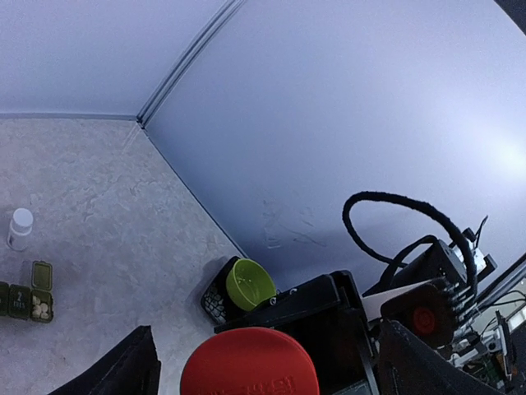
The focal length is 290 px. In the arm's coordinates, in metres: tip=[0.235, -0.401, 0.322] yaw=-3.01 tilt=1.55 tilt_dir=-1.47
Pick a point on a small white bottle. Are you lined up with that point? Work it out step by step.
Small white bottle: at (20, 225)
Spot straight below the gripper: (267, 341)
Error right in the image ≈ -0.179 m
Error up in the image ≈ 0.166 m
Image right, in the arm's axes = (cos(yaw), sin(yaw)) = (cos(-3.01), sin(-3.01)) = (-0.991, -0.131)
Image up, in the arm's axes = (-sin(yaw), cos(yaw)) = (0.131, -0.991)
Move = error right × image right + error up × image up = -0.179 × (-0.991, -0.131) + 0.166 × (0.131, -0.991) = (0.199, -0.141) m
Target = tip + move = (0.235, -0.401) + (0.199, -0.141) = (0.434, -0.542) m
Length of the move = √(0.199² + (-0.141)²) = 0.244 m
Lined up (within 0.02 m)? 0.244 ≥ 0.02, so no
